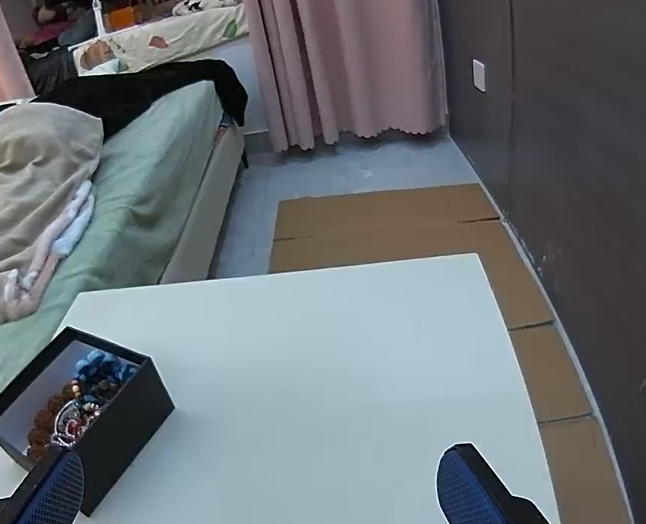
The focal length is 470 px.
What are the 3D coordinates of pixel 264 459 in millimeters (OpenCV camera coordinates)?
(-38, 134, 298)

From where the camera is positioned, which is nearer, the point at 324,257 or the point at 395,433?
the point at 395,433

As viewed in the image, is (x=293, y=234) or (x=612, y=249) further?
(x=293, y=234)

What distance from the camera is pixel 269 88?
5.410 ft

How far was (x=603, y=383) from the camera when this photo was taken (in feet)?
2.460

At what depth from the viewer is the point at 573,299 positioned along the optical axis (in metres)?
0.893

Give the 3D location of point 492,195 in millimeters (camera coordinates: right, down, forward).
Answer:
(537, -218, 1406)

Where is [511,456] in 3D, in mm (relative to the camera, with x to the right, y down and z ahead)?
(127, 121, 270)

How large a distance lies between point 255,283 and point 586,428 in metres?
0.676

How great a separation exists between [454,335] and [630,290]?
1.656 ft

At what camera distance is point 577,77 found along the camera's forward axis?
74.8 cm

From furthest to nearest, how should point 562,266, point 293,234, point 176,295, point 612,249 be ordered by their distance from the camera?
point 293,234 → point 562,266 → point 612,249 → point 176,295

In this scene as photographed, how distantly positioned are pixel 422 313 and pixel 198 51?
164.3 cm

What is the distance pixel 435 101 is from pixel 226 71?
0.802 m

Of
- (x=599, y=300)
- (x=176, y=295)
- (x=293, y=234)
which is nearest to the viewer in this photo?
(x=176, y=295)

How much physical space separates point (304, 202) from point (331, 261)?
36.3cm

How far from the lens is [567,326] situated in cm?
92.3

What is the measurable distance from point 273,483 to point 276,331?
0.148 metres

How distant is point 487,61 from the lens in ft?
4.039

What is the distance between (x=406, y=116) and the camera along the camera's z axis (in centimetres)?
174.9

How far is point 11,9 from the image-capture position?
1903mm

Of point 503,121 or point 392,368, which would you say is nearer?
point 392,368

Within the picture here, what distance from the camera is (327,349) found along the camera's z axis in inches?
14.85
